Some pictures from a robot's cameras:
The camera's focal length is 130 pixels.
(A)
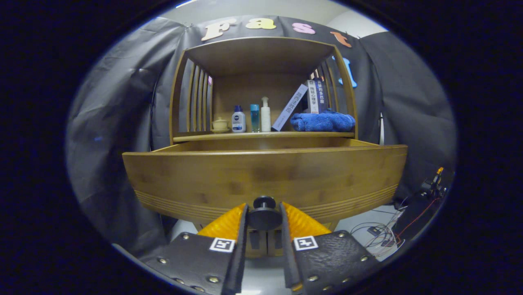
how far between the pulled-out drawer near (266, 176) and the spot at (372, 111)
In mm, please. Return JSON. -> {"value_mm": 1056}
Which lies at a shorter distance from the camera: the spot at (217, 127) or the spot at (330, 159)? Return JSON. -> {"value": "spot at (330, 159)"}
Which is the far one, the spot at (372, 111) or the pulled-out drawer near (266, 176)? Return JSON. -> {"value": "spot at (372, 111)"}
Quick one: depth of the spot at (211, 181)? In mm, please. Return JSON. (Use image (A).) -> {"value_mm": 152}
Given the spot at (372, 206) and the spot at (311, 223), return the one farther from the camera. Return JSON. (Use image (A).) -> {"value": "spot at (372, 206)"}
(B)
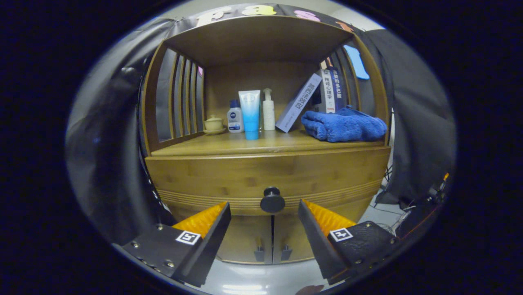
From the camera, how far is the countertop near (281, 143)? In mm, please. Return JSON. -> {"value_mm": 246}
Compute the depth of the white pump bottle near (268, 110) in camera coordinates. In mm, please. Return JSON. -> {"value_mm": 478}
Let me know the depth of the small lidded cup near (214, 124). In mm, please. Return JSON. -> {"value_mm": 448}
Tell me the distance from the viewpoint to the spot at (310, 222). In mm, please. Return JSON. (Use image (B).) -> {"value_mm": 97}
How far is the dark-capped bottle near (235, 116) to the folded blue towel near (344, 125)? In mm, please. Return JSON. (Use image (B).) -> {"value_mm": 359}
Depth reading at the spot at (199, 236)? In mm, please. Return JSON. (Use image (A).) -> {"value_mm": 66}
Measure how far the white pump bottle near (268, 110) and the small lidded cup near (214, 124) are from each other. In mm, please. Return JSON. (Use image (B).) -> {"value_mm": 208}
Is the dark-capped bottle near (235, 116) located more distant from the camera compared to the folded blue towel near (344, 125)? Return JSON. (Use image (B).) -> {"value": true}
